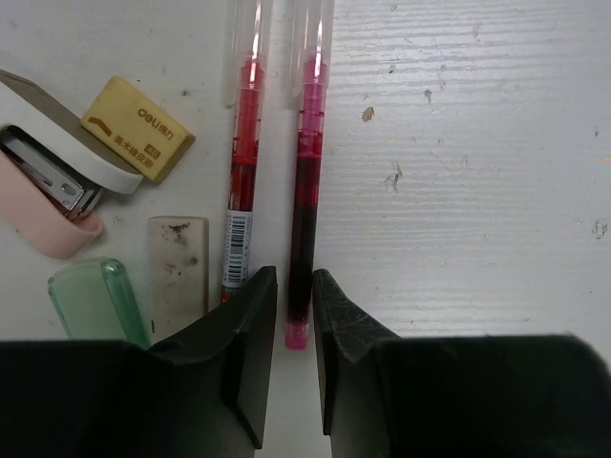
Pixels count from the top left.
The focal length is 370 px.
Pixel (285, 73) appears at a camera distance of 0.141 m.
The distance from the camera to pixel (553, 312) is 0.157 m.
In this image, the depth of pixel (365, 237) is roughly 0.150 m.
The vector from pixel (109, 99) to pixel (365, 237) has a length of 0.106 m.
The direct distance between pixel (285, 73) and pixel (553, 312) works out to 0.148 m.
Between pixel (233, 387) and pixel (149, 256), the lens is nearest to pixel (233, 387).
